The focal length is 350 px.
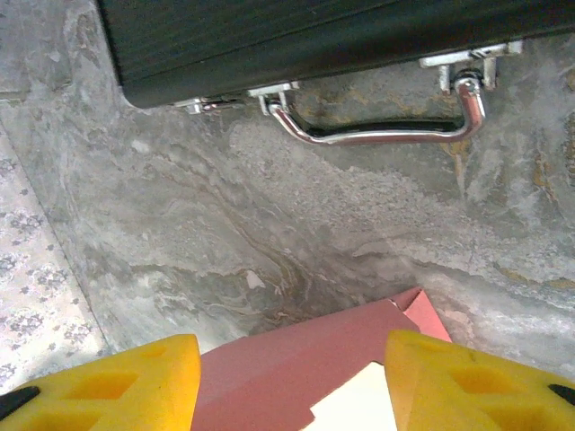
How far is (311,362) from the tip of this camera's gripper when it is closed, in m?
0.049

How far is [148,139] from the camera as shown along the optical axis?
1.107 feet

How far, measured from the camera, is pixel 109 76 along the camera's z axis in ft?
1.133

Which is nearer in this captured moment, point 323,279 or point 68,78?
point 323,279

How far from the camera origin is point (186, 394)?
0.273 ft

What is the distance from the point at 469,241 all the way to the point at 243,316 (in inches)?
8.79

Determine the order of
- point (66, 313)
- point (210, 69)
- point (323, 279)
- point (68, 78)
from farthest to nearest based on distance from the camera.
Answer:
point (66, 313)
point (68, 78)
point (323, 279)
point (210, 69)

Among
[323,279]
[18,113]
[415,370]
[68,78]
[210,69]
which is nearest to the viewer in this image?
[415,370]

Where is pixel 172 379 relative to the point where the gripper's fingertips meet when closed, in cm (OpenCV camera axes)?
(-2.6, 0.0, -1.9)

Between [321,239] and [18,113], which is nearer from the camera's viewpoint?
[321,239]

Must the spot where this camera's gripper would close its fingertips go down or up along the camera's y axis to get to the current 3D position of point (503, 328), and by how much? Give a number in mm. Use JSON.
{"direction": "down", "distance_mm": 23}

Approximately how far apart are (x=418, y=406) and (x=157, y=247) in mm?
375

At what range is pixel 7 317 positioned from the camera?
2.019 feet

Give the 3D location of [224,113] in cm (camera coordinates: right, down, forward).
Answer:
(-4.8, -7.6, 25.9)

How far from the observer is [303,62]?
13.2 cm

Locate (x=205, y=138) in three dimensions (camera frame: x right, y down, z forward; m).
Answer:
(-0.067, -0.062, 0.282)

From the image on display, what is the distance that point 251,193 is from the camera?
0.269 metres

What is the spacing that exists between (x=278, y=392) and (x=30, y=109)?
60.2 centimetres

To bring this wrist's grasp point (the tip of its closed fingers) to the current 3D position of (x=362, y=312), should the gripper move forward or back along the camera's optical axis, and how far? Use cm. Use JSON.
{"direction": "forward", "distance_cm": 8.5}

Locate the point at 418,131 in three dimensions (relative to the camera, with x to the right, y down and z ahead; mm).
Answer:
(61, -40, 165)

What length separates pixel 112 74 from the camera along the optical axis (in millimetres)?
339

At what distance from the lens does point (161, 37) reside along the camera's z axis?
17.4cm

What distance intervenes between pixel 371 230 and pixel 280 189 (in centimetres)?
7.2

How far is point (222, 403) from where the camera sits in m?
0.115

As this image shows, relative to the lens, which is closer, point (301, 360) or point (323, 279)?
point (301, 360)

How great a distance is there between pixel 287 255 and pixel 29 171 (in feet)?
2.015

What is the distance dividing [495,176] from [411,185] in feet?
0.131
